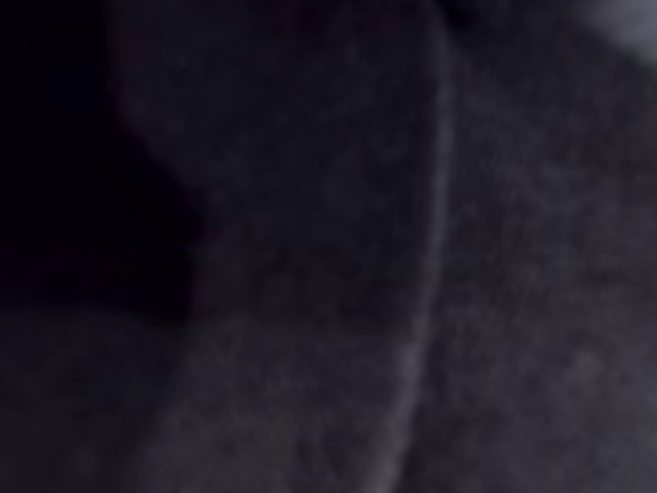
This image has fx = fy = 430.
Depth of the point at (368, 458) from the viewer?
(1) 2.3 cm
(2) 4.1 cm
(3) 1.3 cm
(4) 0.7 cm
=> 2
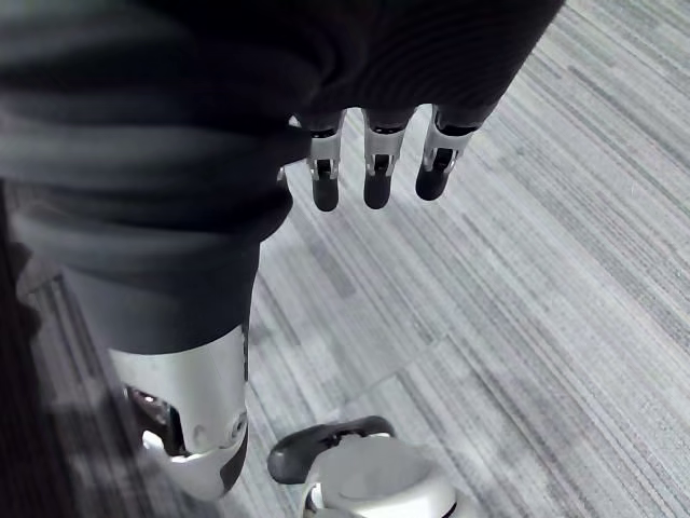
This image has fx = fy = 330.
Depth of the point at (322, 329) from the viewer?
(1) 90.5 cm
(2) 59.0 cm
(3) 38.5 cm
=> 2
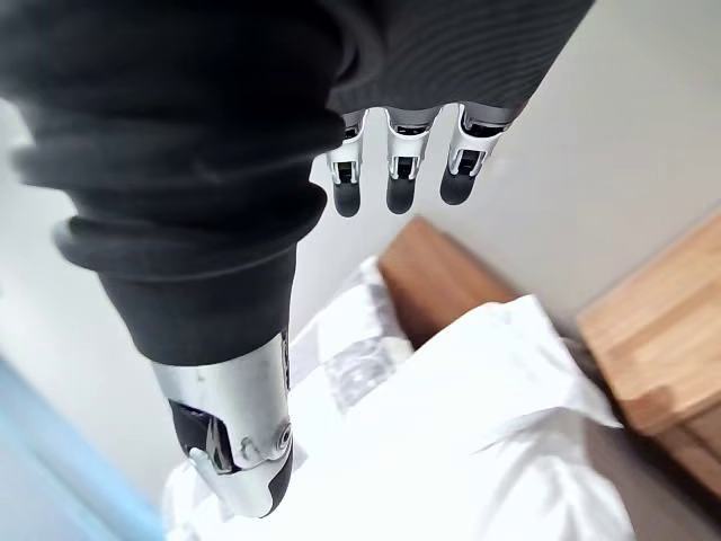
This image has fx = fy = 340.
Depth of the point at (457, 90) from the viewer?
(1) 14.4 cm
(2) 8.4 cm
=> 2
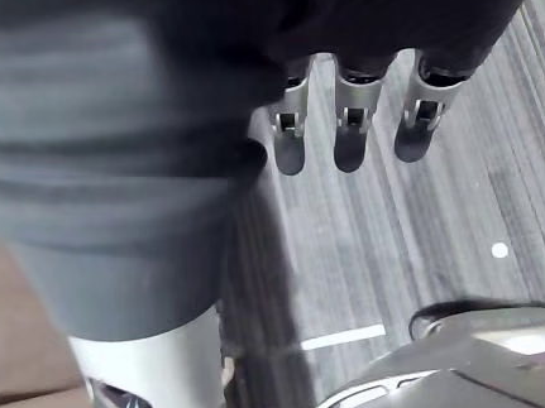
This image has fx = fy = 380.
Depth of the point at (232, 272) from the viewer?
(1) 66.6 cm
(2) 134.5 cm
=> 1
